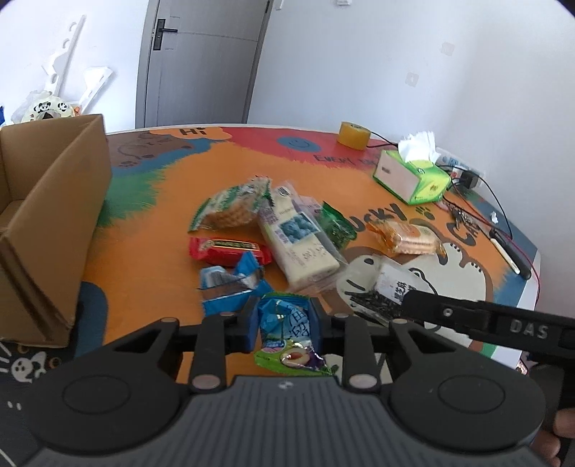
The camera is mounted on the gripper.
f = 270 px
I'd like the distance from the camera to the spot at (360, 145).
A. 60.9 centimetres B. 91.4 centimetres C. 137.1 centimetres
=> A.
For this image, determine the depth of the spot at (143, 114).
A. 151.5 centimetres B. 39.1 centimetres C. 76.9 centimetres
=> A.
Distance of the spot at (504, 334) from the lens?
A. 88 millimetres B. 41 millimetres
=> A.
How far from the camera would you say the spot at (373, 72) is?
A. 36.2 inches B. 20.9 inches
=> A.
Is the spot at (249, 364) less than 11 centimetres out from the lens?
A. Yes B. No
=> B.
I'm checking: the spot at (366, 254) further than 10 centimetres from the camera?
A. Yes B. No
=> A.
